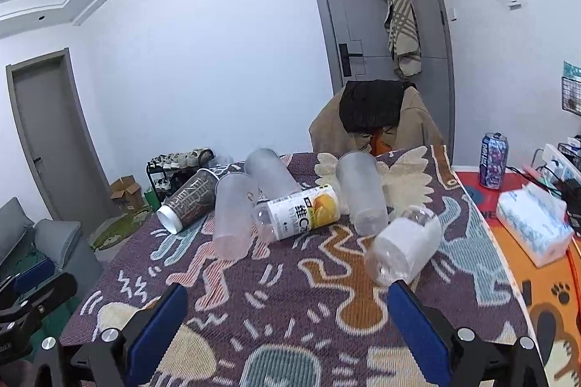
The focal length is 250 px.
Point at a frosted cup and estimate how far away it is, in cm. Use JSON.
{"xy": [358, 174], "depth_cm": 41.0}
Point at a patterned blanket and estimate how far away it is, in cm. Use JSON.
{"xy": [287, 361], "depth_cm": 22.6}
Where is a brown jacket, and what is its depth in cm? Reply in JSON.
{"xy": [415, 130], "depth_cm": 77.4}
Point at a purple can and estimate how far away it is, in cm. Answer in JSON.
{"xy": [495, 148], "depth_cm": 36.2}
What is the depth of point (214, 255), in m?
0.398
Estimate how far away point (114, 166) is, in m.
2.318
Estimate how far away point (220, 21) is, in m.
1.417
